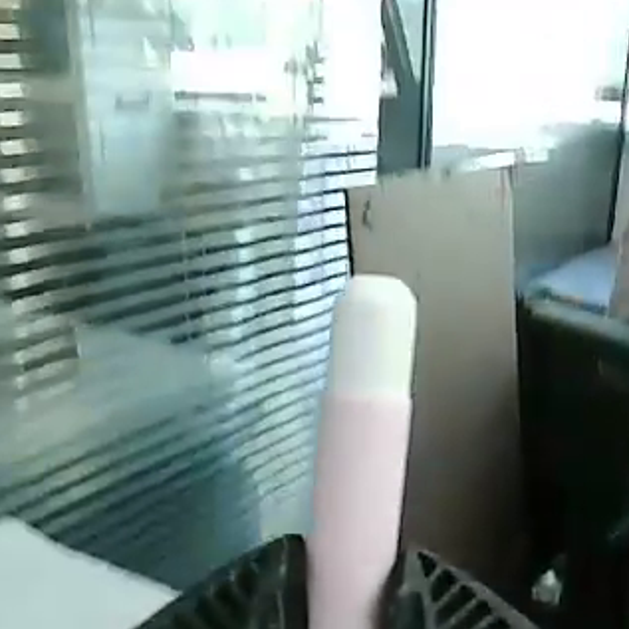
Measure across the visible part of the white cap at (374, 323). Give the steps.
True span ≈ 1.7 cm
Edge pixels: (368, 394), (378, 277)
Span in pixels = √((378 - 368)² + (394 - 277)²) = 117 px
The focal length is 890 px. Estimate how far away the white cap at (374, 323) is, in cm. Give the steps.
Distance from the camera = focal length · true span / span in pixels = 890 · 1.7 / 117 = 12.9 cm
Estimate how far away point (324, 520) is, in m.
0.132
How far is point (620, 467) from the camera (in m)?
0.757
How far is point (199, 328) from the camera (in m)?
1.065
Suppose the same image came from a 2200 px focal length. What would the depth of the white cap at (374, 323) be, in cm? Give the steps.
Distance from the camera = focal length · true span / span in pixels = 2200 · 1.7 / 117 = 32.0 cm
